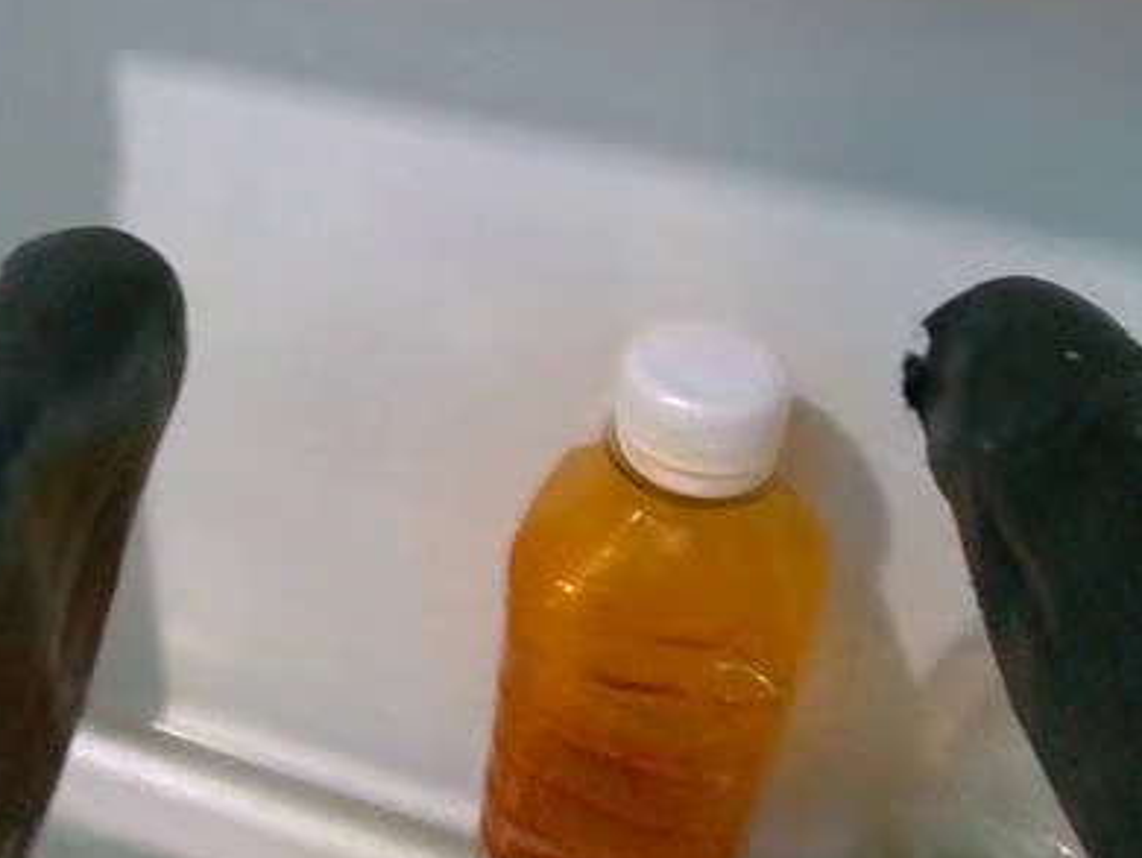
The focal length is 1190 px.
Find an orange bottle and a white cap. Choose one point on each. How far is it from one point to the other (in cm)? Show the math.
Orange bottle: at (666, 569), depth ≈ 21.0 cm
White cap: at (707, 393), depth ≈ 19.9 cm
Offset in the image plane ≈ 3.2 cm
Depth offset = 21.0 − 19.9 = 1.1 cm
Straight-line distance = √(offset in the image plane² + depth offset²) = √(3.2² + 1.1²) = 3.4 cm
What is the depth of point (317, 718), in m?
0.31
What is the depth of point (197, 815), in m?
0.26
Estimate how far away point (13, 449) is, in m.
0.07
